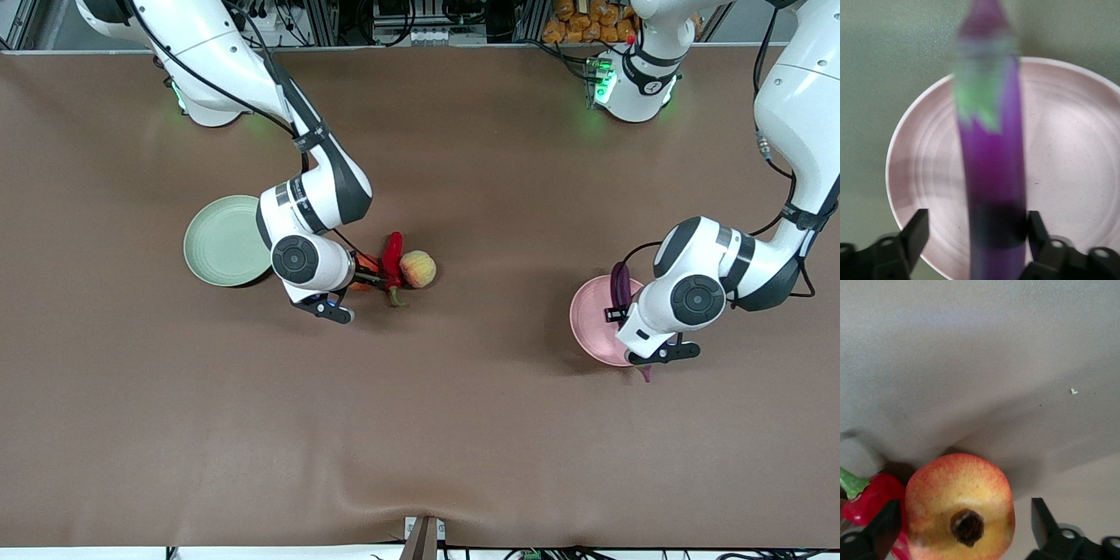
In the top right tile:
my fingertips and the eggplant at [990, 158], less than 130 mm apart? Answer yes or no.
Yes
